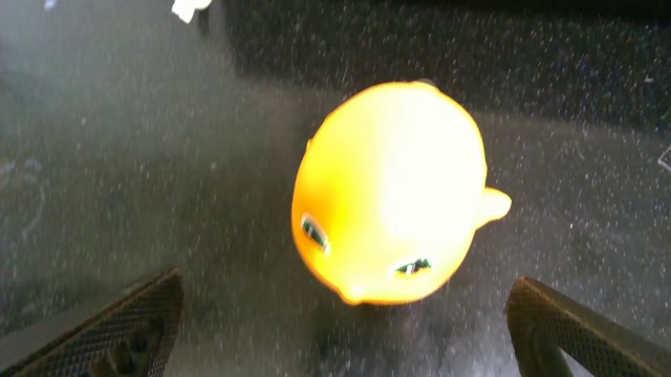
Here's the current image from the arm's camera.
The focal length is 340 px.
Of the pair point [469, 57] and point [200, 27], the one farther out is point [200, 27].
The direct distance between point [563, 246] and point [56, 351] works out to 9 in.
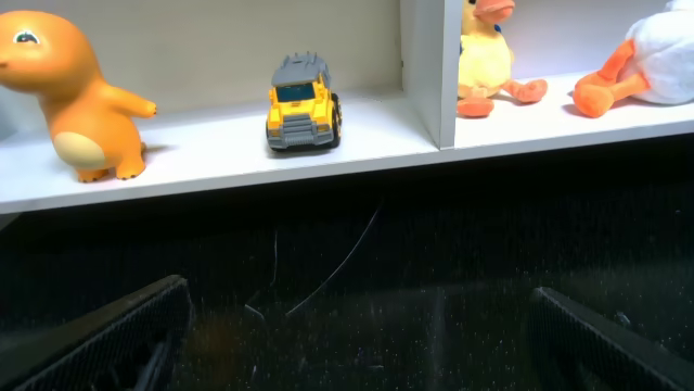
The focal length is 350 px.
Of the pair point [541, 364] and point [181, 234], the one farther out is point [181, 234].
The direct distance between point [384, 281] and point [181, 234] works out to 9 in.
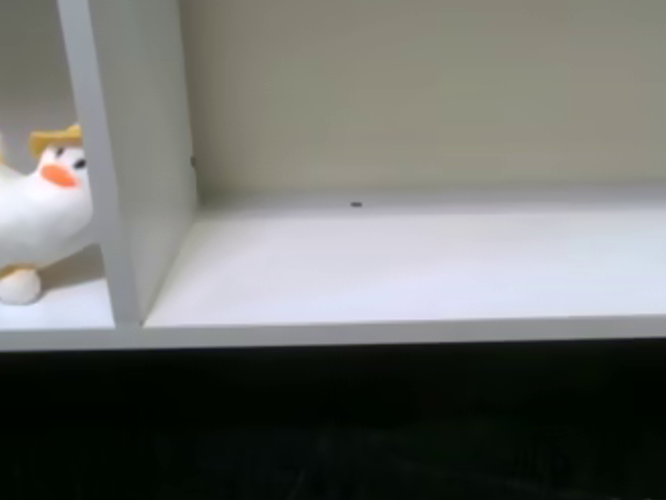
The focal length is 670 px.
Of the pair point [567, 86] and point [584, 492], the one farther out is point [567, 86].
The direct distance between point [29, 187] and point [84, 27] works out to 4 in.
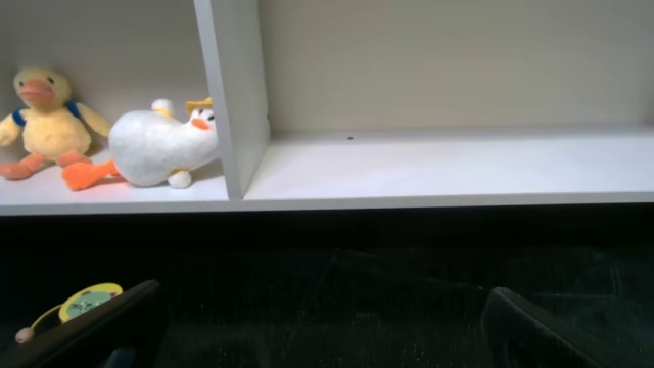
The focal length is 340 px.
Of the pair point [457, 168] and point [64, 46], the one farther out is point [64, 46].
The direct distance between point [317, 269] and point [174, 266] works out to 7 in.
